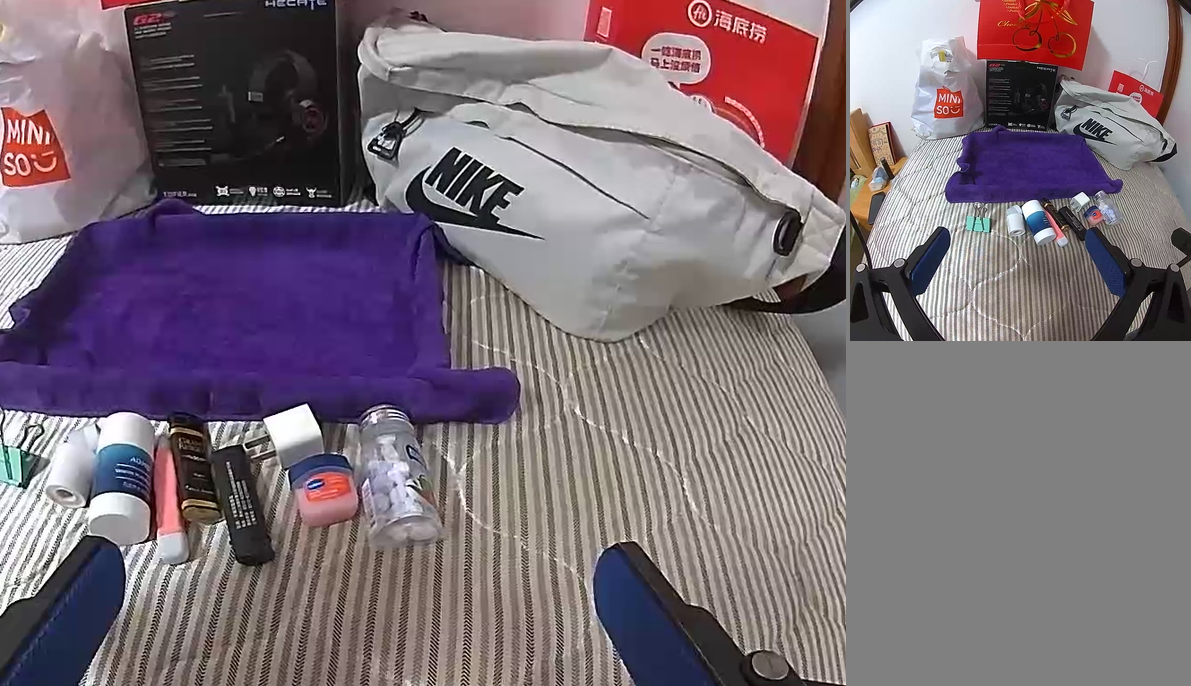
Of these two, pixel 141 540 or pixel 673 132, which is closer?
pixel 141 540

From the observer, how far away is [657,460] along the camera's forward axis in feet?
1.113

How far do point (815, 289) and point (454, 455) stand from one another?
0.389 metres

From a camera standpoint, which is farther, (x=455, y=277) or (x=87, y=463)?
(x=455, y=277)

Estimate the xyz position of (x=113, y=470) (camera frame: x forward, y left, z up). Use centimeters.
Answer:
(26.3, 17.0, -6.9)

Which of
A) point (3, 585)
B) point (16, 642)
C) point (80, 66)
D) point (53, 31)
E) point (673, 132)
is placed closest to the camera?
point (16, 642)

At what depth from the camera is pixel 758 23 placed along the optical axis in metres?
0.388

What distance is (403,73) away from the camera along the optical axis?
425 mm

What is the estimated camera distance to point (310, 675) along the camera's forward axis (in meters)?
0.223

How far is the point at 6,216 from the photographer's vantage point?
469 mm

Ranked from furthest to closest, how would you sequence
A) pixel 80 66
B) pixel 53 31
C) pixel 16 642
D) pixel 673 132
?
pixel 80 66, pixel 53 31, pixel 673 132, pixel 16 642

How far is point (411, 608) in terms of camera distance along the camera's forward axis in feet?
0.840

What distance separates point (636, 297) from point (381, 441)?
0.712 feet

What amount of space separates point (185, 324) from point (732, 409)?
0.431m

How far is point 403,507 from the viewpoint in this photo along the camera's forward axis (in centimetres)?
27.1

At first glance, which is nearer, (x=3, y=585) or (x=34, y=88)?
(x=3, y=585)

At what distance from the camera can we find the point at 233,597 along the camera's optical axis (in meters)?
0.250

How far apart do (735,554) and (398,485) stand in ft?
0.718

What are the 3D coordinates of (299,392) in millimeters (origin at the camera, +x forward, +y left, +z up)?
(324, 74, -30)

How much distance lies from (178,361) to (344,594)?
21.4cm

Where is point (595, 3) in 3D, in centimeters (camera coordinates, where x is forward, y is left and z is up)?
(45.4, -17.8, 33.8)

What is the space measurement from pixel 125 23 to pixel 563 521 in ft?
2.023

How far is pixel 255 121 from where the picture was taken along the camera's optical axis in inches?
19.53
